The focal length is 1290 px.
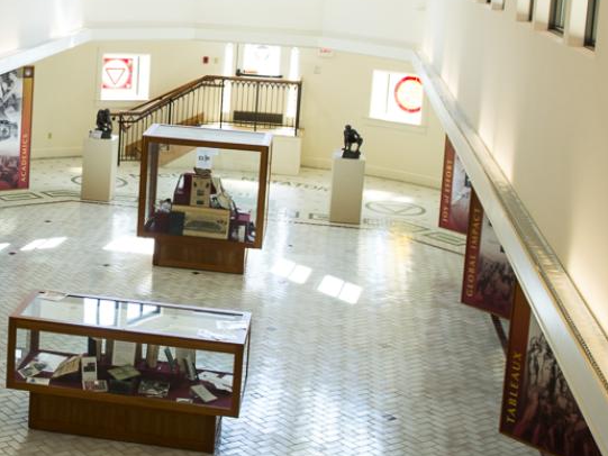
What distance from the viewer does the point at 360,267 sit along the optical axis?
73.8ft

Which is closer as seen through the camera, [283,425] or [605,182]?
[605,182]

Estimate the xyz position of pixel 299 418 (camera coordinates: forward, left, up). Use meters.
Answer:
(15.35, 0.07, -2.22)

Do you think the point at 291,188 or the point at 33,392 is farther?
the point at 291,188

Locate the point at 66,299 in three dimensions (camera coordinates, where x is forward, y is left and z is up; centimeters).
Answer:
(1517, 280, -86)

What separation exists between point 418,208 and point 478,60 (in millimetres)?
11156

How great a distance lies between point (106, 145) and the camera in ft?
84.3

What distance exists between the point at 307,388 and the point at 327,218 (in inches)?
390

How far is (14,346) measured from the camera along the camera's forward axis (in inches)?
553

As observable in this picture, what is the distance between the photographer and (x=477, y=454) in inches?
584

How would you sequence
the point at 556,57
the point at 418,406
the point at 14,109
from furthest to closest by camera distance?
the point at 14,109 → the point at 418,406 → the point at 556,57

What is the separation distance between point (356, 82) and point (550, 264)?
848 inches

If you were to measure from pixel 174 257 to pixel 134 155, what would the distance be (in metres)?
9.17

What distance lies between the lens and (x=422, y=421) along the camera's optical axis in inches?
617

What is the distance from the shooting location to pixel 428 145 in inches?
1183

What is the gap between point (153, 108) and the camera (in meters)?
29.5

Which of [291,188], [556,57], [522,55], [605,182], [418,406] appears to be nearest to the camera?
[605,182]

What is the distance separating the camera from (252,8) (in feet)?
98.4

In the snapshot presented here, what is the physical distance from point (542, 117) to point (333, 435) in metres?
5.08

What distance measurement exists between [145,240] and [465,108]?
7584mm

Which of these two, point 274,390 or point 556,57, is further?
point 274,390

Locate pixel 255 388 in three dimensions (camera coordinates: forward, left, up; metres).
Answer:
(16.19, 0.61, -1.98)

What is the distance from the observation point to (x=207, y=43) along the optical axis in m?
31.6
